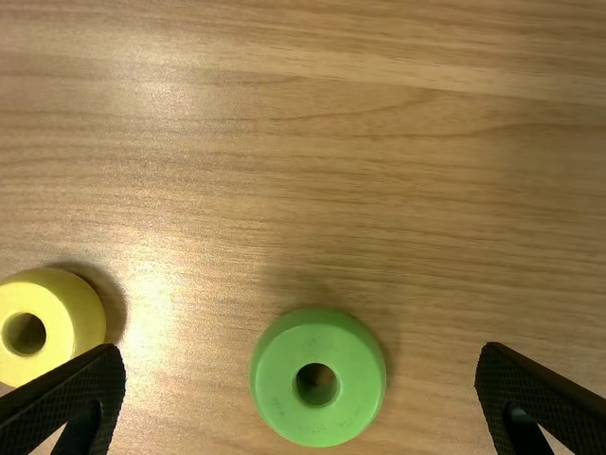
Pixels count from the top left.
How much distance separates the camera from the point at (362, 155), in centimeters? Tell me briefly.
The distance between the lens and the point at (362, 155) is 14.8 centimeters.

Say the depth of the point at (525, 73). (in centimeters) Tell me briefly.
Looking through the camera, the point at (525, 73) is about 14.3 centimeters away.

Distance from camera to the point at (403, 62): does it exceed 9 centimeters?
Yep

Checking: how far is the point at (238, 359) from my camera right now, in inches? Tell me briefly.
The point at (238, 359) is at a depth of 6.1 inches.

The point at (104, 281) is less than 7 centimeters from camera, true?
Nope

